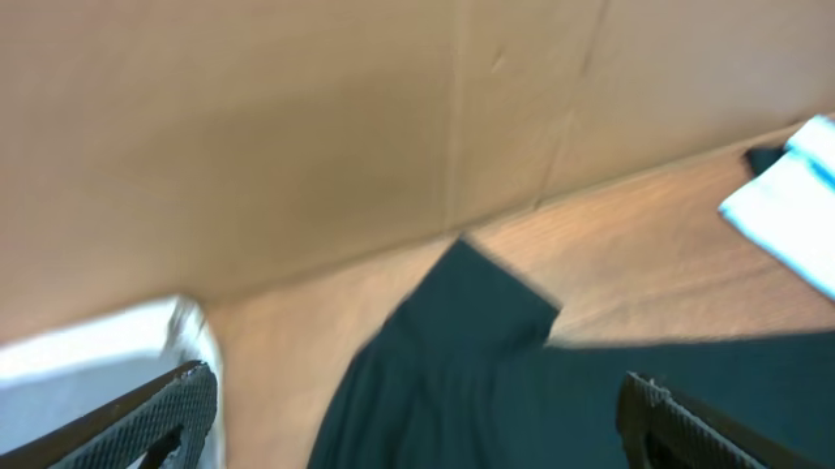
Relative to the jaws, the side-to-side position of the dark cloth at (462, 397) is 0.046 metres right.
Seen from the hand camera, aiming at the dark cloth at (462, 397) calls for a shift down.
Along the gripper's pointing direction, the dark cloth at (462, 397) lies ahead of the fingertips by 0.254 metres.
